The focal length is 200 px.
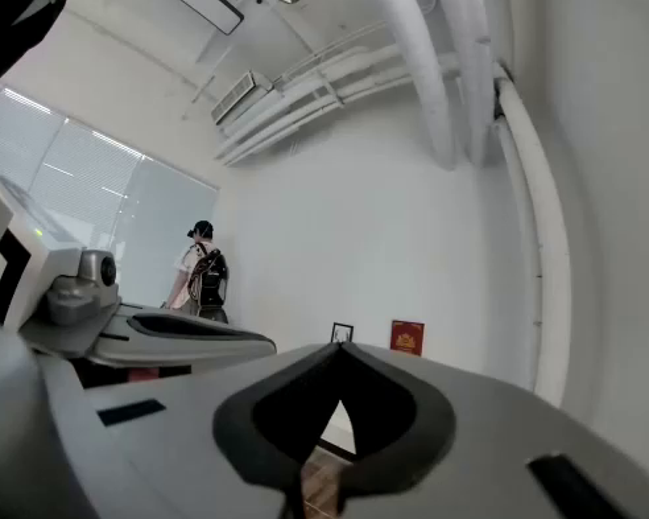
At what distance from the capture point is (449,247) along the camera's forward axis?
99.7 centimetres

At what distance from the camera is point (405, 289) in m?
1.10

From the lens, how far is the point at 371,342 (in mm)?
1155

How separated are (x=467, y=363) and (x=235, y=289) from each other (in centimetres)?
234.9

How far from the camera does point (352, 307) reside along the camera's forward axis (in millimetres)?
1296

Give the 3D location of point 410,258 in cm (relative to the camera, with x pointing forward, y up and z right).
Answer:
(112.9, 0.4, 52.0)

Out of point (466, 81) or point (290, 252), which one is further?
point (290, 252)

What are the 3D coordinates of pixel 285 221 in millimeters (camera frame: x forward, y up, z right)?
(2029, 394, -407)

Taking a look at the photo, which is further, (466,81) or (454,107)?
(454,107)

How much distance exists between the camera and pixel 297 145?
7.772 ft

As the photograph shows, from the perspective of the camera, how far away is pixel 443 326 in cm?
92.0

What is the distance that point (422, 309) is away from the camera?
101.5 cm

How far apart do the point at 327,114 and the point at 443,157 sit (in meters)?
1.88

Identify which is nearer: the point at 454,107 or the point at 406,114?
the point at 454,107

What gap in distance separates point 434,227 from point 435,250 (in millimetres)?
143

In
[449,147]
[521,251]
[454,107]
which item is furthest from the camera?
[454,107]

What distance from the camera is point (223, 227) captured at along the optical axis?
2650 mm

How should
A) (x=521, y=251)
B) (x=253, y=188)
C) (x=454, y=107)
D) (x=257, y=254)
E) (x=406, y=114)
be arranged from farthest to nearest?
(x=253, y=188)
(x=257, y=254)
(x=406, y=114)
(x=454, y=107)
(x=521, y=251)

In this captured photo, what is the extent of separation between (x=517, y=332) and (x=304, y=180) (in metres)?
2.15

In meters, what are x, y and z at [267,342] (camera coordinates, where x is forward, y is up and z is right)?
(0.119, -0.052, -0.036)

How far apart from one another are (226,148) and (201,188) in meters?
0.64

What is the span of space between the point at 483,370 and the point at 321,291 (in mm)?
1143

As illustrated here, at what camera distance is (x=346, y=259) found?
56.18 inches
